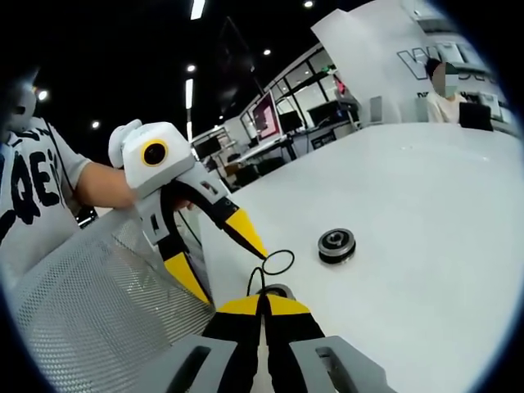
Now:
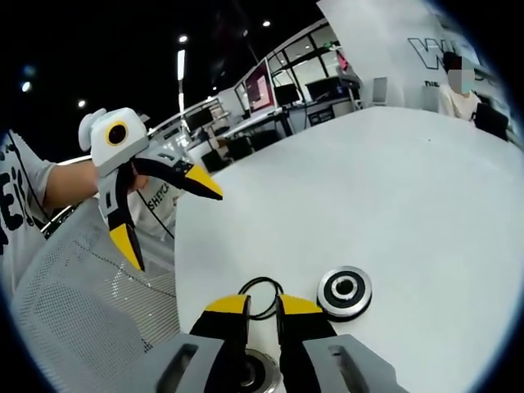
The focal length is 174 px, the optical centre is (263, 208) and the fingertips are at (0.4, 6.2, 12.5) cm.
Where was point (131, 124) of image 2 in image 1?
[172, 143]
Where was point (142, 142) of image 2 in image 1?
[186, 162]
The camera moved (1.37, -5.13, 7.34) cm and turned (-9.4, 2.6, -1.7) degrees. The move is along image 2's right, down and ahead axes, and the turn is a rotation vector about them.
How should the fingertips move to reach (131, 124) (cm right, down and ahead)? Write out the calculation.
Same point in image 1: (172, 143)
Lens distortion: too large to triangulate
Estimated depth ≈ 13.6 cm
Right of the camera ≈ -14.9 cm
Down from the camera ≈ -9.4 cm
From the fingertips = (right, down, depth) − fingertips = (-14.9, -9.4, 13.6) − (0.4, 6.2, 12.5) = (-15.3, -15.6, 1.1) cm
Between the fingers? no
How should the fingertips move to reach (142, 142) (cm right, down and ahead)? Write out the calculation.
Same point in image 1: (186, 162)
Lens distortion: too large to triangulate
Estimated depth ≈ 16.3 cm
Right of the camera ≈ -14.8 cm
Down from the camera ≈ -8.1 cm
From the fingertips = (right, down, depth) − fingertips = (-14.8, -8.1, 16.3) − (0.4, 6.2, 12.5) = (-15.2, -14.3, 3.8) cm
Between the fingers? no
